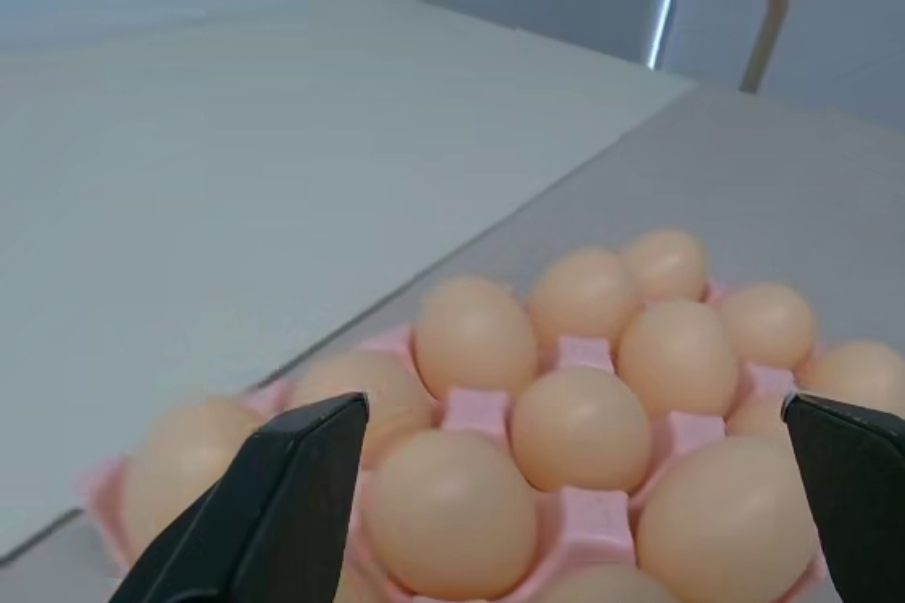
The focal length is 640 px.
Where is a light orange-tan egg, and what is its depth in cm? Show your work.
Position in the image: (578, 428)
Opposite edges: (510, 429), (649, 429)
Apparent size = 649 - 510 = 139 px
True size ~ 3.8 cm
Depth = focal length * true size / apparent size = 640 * 3.8 / 139 = 17.5 cm
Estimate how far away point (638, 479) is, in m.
0.17
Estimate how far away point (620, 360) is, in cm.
20.4
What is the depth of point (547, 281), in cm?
22.4
